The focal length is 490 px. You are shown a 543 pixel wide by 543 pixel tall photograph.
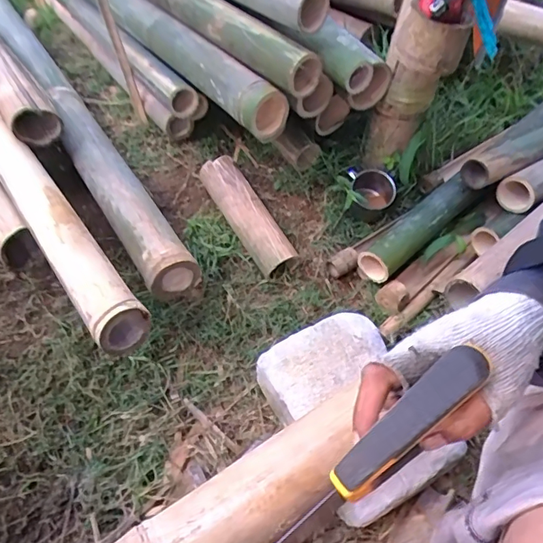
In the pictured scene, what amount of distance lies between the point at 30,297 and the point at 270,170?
47.4cm

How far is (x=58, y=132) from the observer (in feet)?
2.632

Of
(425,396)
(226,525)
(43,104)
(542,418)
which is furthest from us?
(43,104)

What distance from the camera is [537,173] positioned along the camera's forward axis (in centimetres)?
88.2

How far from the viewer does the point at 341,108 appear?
0.861 metres

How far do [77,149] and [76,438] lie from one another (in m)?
0.459

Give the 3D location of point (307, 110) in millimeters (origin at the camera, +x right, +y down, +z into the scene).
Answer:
(57, -256, 779)

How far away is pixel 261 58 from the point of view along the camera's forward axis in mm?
728

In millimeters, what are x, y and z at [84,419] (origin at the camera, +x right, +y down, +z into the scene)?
(-263, 208, 689)

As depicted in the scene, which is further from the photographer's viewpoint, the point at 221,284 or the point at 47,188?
the point at 221,284

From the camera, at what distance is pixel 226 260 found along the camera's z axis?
819 millimetres

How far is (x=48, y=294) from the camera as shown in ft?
2.495

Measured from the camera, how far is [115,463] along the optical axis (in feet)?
2.148

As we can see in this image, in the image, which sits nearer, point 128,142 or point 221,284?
point 221,284

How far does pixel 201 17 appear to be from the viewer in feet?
2.603

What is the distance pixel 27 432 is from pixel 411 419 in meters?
0.572

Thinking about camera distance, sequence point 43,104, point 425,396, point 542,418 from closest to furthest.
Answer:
point 425,396, point 542,418, point 43,104

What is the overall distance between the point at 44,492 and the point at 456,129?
3.254 feet

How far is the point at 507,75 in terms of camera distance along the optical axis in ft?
3.714

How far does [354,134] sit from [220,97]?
263 mm

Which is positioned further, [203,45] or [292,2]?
[203,45]

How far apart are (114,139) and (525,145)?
2.590 feet

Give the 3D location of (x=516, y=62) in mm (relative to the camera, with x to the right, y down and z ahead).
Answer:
(576, -491, 1152)
